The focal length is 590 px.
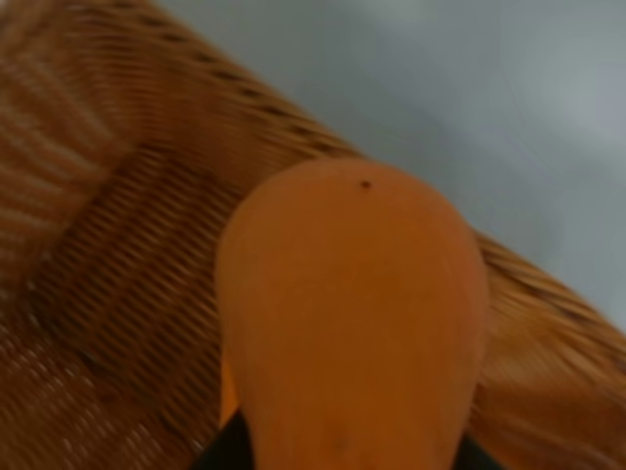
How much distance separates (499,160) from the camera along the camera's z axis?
1.007ft

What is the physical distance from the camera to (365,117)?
0.312 meters

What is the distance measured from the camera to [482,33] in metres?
0.315

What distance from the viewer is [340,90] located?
0.314 meters

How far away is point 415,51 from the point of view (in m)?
0.315

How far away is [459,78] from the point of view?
31.2 cm

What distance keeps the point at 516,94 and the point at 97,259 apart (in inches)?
8.93

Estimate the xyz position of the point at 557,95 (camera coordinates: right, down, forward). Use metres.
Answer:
(0.125, -0.072, 0.310)

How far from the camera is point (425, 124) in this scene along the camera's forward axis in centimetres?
31.0

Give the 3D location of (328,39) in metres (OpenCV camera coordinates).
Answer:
(0.007, -0.104, 0.317)

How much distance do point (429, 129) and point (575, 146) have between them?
2.91 inches

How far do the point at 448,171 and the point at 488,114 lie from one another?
0.121 ft

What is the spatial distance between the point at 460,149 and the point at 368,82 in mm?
59

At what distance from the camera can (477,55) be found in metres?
0.314

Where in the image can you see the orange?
(352,313)
